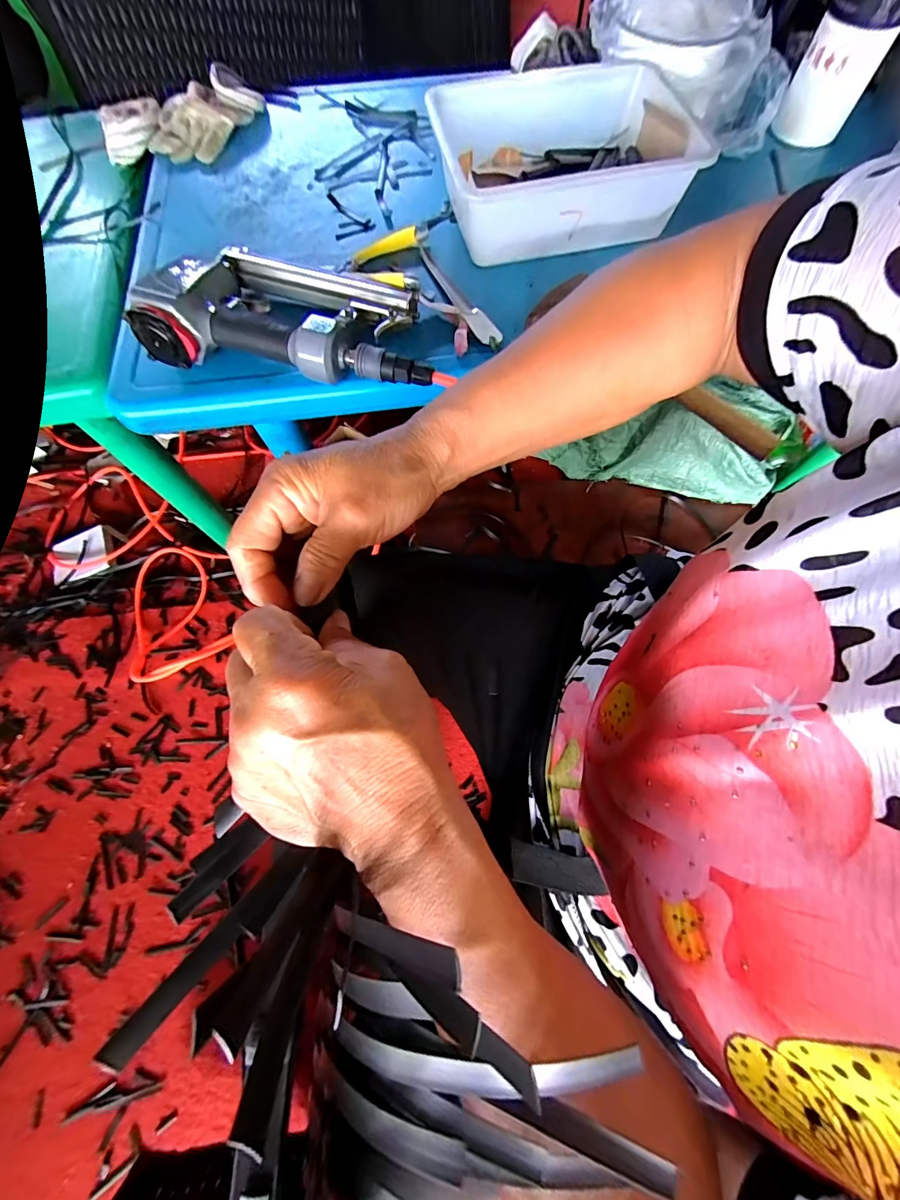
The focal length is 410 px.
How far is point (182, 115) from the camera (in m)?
0.550
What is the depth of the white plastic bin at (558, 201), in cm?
47.2
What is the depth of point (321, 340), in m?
0.381
